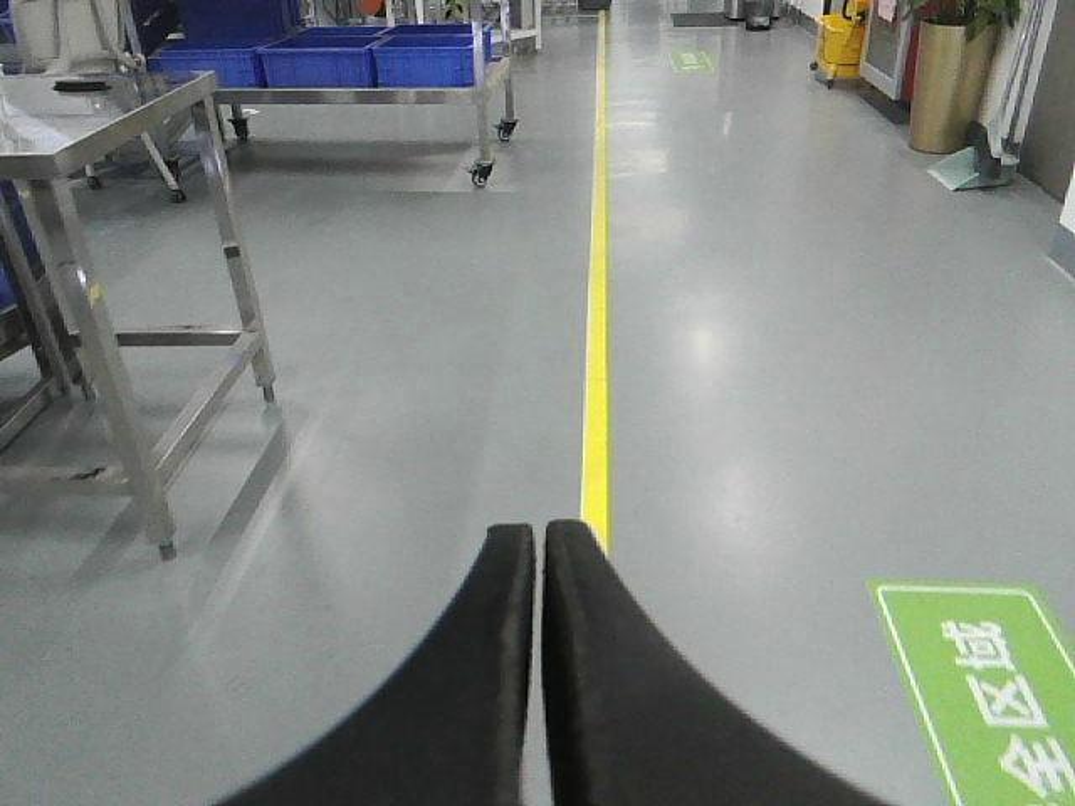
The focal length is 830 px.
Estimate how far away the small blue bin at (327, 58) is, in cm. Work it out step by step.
Real size ≈ 47.2 cm
Edge pixels: (261, 58), (372, 58)
Size in the image = 372 - 261 = 111 px
Distance = focal length · real size / size in the image = 830 · 47.2 / 111 = 352.9 cm
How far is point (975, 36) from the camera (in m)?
3.427
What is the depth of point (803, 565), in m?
1.517
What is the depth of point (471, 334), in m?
2.343
